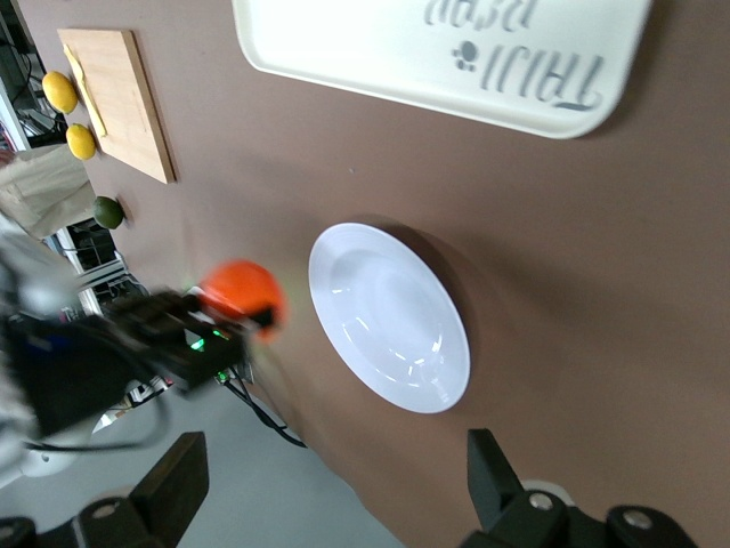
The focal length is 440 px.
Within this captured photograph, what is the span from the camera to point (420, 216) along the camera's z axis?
406 mm

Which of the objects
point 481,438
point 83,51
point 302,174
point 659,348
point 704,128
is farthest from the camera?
point 83,51

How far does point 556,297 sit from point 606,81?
0.156 m

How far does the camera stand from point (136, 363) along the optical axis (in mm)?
367

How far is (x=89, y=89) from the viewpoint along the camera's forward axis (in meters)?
0.876

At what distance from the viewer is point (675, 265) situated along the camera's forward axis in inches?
10.68

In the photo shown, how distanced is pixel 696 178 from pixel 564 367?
17.5 centimetres

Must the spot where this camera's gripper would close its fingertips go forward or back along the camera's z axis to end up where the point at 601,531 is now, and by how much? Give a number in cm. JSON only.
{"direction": "back", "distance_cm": 6.4}

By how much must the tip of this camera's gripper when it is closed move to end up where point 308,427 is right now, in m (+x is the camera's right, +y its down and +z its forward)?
(-0.100, 0.224, 0.662)

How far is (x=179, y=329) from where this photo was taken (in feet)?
1.262

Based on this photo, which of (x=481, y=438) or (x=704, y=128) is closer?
(x=481, y=438)

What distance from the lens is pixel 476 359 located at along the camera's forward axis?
0.433m

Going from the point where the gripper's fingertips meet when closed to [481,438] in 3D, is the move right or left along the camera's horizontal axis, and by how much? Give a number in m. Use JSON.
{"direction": "right", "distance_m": 0.047}

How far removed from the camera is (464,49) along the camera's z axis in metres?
0.307

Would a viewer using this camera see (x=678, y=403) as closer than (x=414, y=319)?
Yes

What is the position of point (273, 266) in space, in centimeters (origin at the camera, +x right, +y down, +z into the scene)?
(-14.0, -1.4, 65.6)

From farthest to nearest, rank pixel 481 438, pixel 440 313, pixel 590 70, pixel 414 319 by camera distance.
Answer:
pixel 414 319 > pixel 440 313 > pixel 590 70 > pixel 481 438

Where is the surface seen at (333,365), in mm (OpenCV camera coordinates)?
(-50, 132, 648)

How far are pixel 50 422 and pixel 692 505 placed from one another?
0.494m

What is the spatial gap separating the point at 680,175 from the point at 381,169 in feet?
0.781

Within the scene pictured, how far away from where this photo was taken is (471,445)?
142mm

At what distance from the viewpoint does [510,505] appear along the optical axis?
0.107 m

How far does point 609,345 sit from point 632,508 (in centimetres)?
25.4

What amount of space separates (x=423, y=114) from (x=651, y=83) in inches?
6.39

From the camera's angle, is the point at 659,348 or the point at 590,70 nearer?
the point at 590,70

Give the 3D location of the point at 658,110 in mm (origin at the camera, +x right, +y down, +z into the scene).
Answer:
(163, -93, 245)

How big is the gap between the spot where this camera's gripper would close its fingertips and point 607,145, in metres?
0.237
